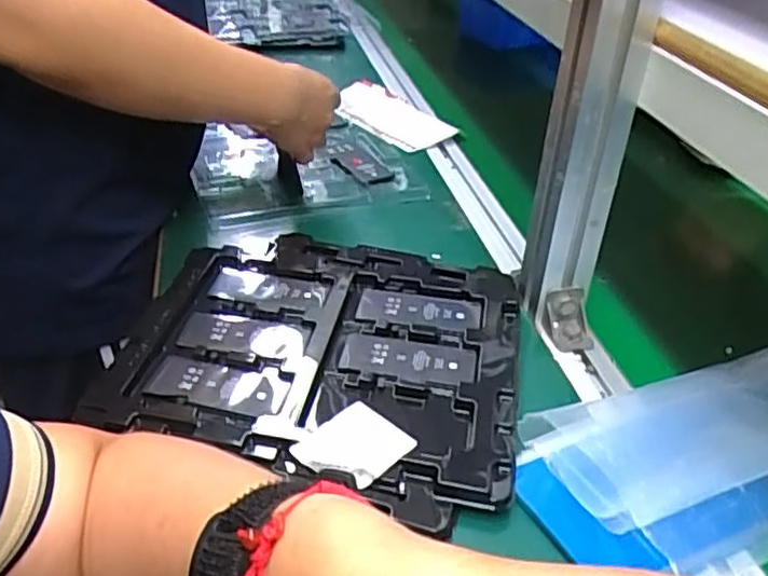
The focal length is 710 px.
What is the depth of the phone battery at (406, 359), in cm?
49.7
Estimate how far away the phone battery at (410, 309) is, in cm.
54.4
